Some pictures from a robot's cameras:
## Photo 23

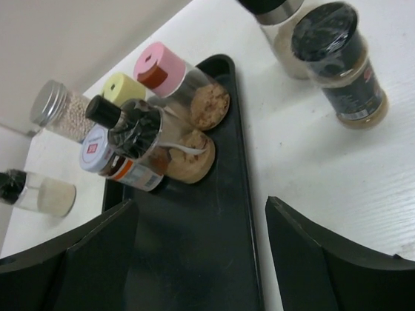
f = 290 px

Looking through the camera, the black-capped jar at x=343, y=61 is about 18 cm away.
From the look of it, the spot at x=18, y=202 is 47 cm from the camera.
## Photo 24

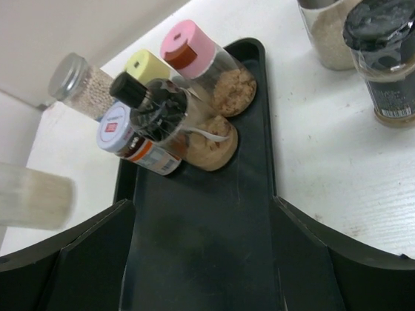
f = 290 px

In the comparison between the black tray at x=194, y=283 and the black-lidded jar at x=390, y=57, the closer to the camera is the black-lidded jar.
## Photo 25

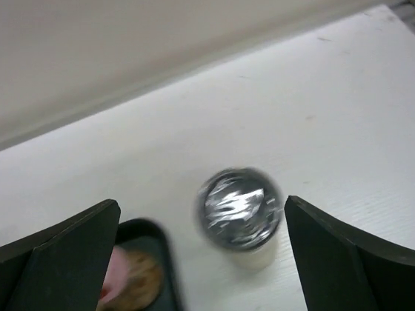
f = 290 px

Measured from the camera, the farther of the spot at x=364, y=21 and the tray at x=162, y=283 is the spot at x=364, y=21.
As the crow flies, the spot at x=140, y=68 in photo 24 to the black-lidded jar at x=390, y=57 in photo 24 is 23 cm.
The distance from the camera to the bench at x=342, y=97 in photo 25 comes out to 39 cm.
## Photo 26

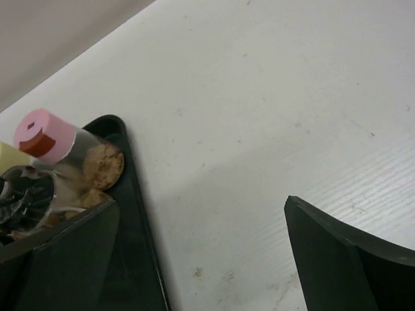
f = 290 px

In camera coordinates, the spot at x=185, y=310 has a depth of 26 cm.
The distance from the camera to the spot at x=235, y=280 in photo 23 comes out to 27 cm.
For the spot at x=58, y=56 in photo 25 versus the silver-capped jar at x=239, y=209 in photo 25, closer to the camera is the silver-capped jar at x=239, y=209 in photo 25.
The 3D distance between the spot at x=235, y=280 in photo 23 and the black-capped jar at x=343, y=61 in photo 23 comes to 20 cm.
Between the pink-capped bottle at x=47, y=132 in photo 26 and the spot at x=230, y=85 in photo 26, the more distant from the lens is the spot at x=230, y=85 in photo 26.
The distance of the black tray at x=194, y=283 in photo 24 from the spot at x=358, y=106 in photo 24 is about 23 cm.
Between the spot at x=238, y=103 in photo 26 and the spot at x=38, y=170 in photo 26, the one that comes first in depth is the spot at x=38, y=170 in photo 26.
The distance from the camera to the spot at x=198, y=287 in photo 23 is 29 cm.
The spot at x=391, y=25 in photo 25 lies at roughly 43 cm from the camera.
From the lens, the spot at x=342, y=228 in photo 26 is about 10 cm away.
